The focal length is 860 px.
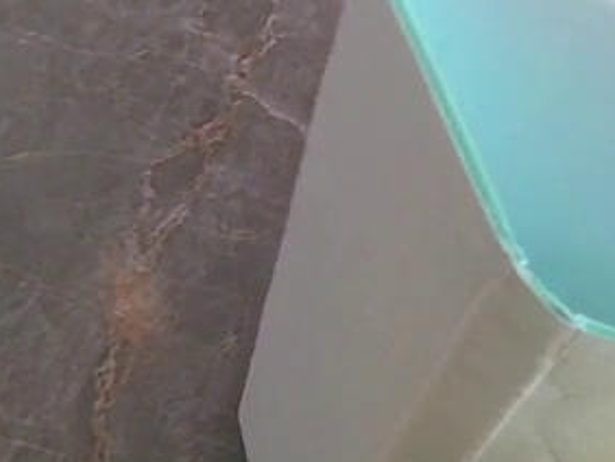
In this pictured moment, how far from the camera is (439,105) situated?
74 mm

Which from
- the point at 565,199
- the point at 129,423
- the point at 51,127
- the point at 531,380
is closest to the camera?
the point at 531,380

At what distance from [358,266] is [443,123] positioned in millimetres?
26

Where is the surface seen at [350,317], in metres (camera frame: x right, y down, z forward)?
(0.005, 0.010, 0.098)

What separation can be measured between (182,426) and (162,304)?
24mm

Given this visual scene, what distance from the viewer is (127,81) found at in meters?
0.188

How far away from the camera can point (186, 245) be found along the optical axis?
0.577ft

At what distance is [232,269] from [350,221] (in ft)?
0.279

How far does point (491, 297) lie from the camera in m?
0.069

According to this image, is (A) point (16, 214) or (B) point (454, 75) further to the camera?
(A) point (16, 214)

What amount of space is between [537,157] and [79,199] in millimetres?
106

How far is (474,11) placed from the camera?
8.4cm

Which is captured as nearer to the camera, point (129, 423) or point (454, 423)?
point (454, 423)

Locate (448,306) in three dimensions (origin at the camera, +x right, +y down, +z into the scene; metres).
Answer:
(0.012, 0.007, 0.075)

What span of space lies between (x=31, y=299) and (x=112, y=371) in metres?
0.019

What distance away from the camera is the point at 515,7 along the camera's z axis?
0.082m

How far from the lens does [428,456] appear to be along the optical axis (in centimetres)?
8.4

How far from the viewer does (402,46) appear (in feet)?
0.261

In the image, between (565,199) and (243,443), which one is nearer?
(565,199)

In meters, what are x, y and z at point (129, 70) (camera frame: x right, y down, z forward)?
(-0.038, -0.035, 0.189)

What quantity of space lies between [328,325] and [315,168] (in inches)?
0.76

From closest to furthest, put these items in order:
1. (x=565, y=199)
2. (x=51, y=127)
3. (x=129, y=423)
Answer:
(x=565, y=199) → (x=129, y=423) → (x=51, y=127)

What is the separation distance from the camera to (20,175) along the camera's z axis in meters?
0.167
